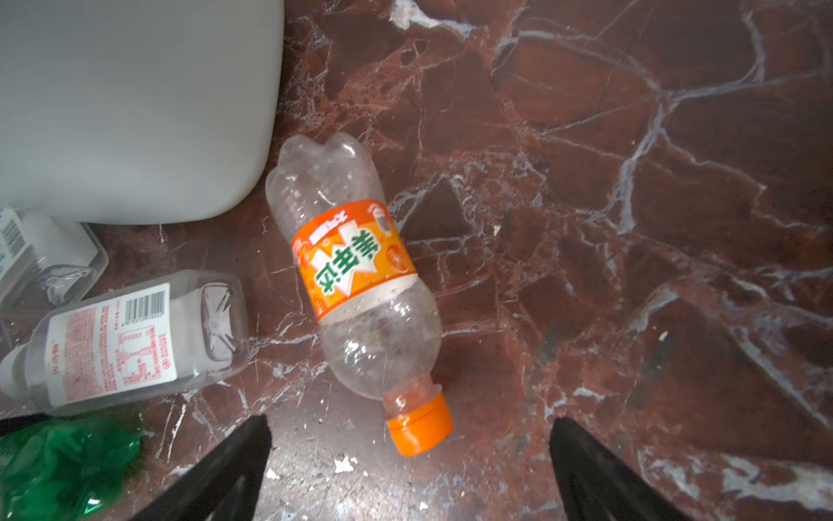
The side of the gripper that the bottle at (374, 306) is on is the left.
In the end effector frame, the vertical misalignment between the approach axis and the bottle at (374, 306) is 0.011 meters up.
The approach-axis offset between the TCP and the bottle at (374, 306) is 0.050 meters.
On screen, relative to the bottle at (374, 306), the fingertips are lower.
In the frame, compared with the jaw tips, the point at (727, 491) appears lower.
